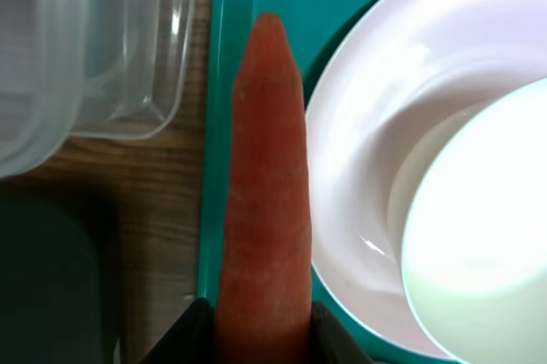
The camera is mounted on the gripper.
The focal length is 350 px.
Q1. Which way should the white plate at [435, 54] slide to get closer to the centre of the photo, right or left?
A: left
B: right
A1. A

Q2. If each half of the frame held a separate inventory, which half's inventory, right or left, would contain the white plate at [435, 54]?
A: left
B: right
A2. B

